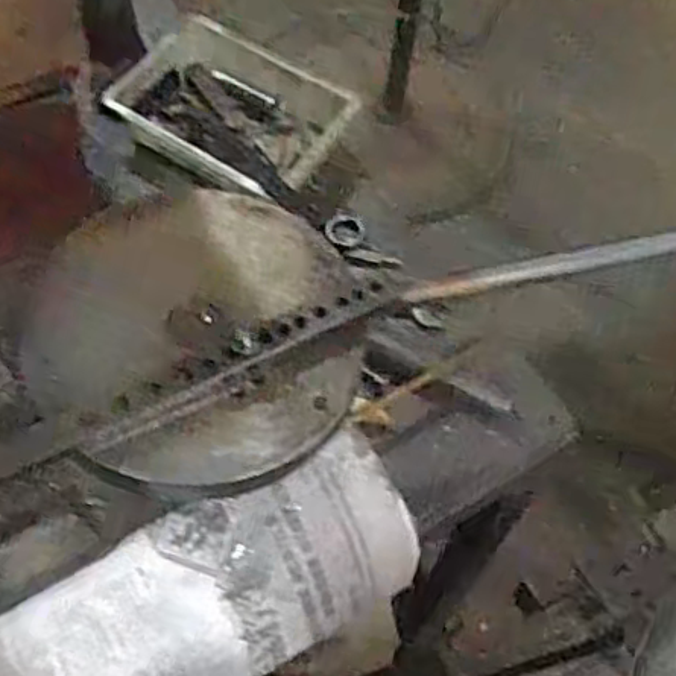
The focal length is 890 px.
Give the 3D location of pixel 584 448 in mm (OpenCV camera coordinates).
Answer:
(349, 159, 1276)

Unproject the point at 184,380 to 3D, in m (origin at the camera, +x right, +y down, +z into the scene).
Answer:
(-0.083, 0.023, 0.478)

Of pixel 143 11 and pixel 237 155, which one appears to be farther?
pixel 143 11

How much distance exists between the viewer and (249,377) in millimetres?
485

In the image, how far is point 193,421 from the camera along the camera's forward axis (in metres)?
0.47

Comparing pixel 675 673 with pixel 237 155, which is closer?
pixel 675 673

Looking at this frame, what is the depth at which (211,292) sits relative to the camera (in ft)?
1.70

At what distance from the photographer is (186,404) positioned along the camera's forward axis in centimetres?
47.4

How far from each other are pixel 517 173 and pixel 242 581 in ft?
4.37

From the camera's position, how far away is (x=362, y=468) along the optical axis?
577 millimetres

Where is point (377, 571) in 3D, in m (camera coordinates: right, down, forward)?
(0.026, 0.157, 0.588)

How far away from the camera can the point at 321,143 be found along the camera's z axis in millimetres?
738

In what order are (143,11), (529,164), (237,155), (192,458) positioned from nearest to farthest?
1. (192,458)
2. (237,155)
3. (143,11)
4. (529,164)

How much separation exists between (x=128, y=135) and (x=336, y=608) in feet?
1.42

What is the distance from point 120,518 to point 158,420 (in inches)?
2.35

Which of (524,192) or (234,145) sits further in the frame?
(524,192)

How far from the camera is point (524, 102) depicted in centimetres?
168.8

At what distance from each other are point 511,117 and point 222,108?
3.361ft

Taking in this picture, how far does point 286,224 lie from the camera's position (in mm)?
555

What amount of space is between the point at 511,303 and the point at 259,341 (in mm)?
870

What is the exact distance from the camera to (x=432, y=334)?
0.68m

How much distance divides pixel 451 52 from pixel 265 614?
4.408 ft

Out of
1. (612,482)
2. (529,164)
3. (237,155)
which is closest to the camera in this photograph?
(237,155)
